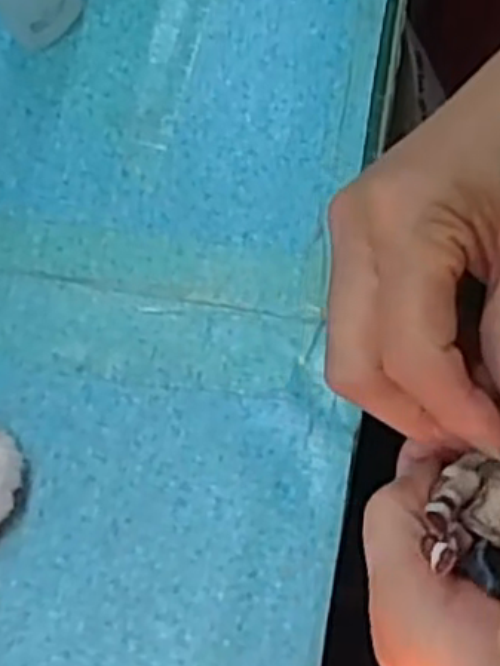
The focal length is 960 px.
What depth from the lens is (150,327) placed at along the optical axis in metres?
0.382

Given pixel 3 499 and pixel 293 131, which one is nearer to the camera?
pixel 3 499

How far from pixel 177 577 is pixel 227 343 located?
8.8cm

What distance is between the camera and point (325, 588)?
35.4 centimetres

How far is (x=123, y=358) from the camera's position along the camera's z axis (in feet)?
1.247

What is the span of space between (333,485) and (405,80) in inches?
27.11

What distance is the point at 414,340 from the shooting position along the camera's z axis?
0.253 meters

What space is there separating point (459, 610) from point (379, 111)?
0.220m

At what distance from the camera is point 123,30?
0.420 metres

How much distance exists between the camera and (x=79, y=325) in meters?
0.384

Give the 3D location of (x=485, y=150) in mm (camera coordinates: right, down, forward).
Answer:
(65, -50, 257)

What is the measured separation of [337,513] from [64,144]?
0.620 ft

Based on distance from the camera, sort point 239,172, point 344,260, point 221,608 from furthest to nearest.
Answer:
point 239,172, point 221,608, point 344,260

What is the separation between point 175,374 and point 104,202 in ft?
0.261

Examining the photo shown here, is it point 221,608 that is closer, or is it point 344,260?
point 344,260

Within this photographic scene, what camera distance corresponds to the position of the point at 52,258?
0.393 metres

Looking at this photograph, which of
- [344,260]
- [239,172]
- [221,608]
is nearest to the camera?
[344,260]

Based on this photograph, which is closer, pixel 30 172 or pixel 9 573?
pixel 9 573

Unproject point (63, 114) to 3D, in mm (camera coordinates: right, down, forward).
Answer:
(-79, -93, 412)

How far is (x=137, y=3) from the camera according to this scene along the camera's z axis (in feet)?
1.387

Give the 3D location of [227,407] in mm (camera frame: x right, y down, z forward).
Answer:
(-8, 28, 372)

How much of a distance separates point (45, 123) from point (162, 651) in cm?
21.7

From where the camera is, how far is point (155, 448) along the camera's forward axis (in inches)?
14.57
